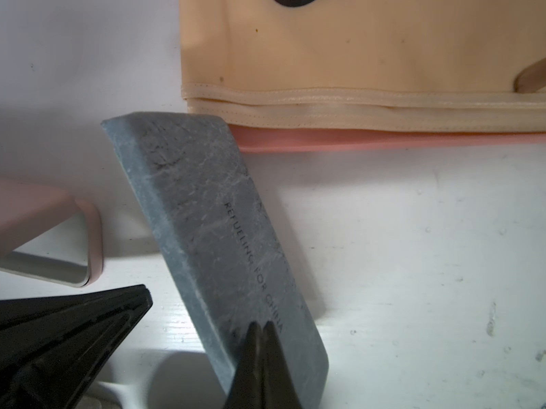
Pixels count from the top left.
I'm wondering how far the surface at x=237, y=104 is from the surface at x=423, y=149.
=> Approximately 117 mm.
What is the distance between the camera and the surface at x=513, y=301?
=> Approximately 153 mm.
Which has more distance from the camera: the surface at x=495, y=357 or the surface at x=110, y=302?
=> The surface at x=495, y=357.
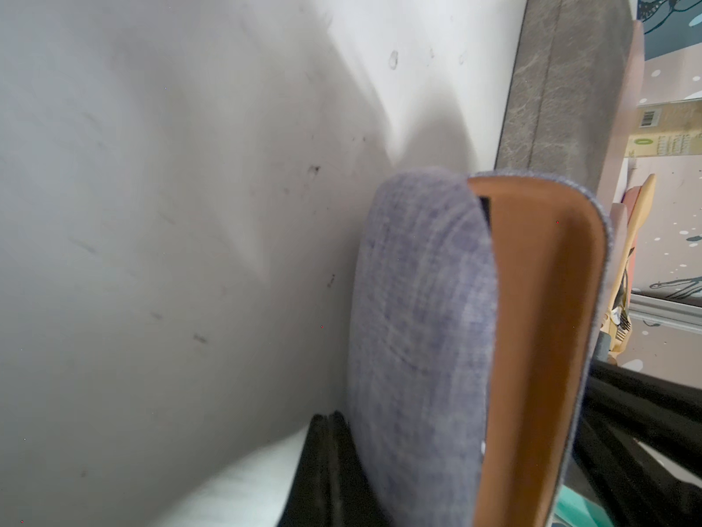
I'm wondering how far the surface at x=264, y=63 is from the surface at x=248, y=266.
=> Approximately 46 mm.
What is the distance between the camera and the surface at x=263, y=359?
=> Approximately 83 mm.
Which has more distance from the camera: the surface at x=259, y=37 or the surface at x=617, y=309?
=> The surface at x=617, y=309.
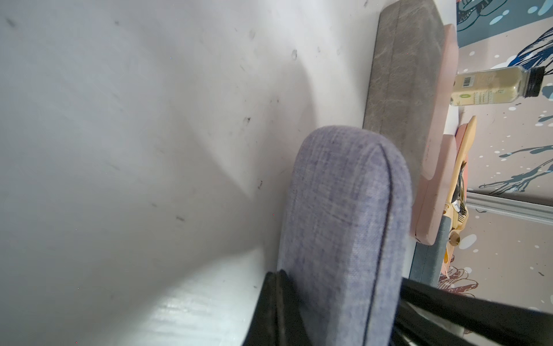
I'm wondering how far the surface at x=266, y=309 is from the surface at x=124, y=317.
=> Approximately 55 mm.
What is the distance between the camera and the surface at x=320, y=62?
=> Approximately 123 mm.
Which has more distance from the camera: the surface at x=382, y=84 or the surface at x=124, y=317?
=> The surface at x=382, y=84.
